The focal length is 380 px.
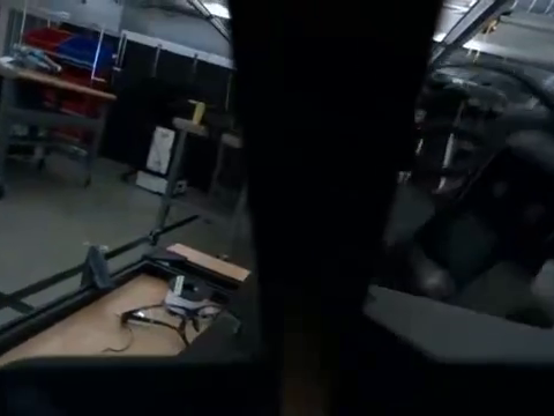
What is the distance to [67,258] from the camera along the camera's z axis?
7.241ft

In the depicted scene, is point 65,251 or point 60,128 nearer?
point 65,251

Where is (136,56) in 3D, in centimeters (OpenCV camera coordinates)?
(-153.8, -166.0, 397.9)

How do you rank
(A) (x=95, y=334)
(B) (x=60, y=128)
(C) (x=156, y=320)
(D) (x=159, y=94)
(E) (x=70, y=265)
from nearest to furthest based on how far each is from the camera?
1. (A) (x=95, y=334)
2. (C) (x=156, y=320)
3. (E) (x=70, y=265)
4. (B) (x=60, y=128)
5. (D) (x=159, y=94)

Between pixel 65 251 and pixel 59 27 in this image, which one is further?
pixel 59 27

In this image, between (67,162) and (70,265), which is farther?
(67,162)

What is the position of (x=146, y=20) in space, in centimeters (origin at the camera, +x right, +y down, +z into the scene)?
(-140.4, -200.4, 389.1)

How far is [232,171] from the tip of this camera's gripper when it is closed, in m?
3.639

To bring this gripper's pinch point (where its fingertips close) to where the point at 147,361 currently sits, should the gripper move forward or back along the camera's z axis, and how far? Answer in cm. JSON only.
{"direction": "back", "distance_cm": 7.6}

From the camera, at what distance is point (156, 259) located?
0.634 meters

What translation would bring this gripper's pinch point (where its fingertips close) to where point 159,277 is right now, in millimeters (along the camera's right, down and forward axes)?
(-197, 96, 495)

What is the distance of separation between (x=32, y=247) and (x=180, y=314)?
2182 mm

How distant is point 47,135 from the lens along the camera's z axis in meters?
3.527

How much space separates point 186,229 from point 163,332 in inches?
114.24

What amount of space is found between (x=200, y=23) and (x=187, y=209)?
1.984m

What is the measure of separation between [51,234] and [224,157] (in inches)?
68.97

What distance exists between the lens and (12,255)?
6.647ft

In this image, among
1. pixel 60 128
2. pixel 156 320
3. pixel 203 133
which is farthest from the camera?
pixel 60 128

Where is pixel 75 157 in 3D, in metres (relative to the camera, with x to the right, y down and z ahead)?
(-2.281, -0.568, 4.057)

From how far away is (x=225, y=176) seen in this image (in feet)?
12.195

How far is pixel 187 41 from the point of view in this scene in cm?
391.9

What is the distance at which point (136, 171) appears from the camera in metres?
4.245

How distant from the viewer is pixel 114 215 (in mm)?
3180

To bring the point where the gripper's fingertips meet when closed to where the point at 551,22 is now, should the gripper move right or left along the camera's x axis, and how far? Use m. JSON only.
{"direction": "right", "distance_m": 2.432}

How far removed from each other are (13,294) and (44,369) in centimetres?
213.9

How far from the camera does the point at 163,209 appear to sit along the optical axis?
301.0 centimetres

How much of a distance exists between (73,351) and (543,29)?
4.665m
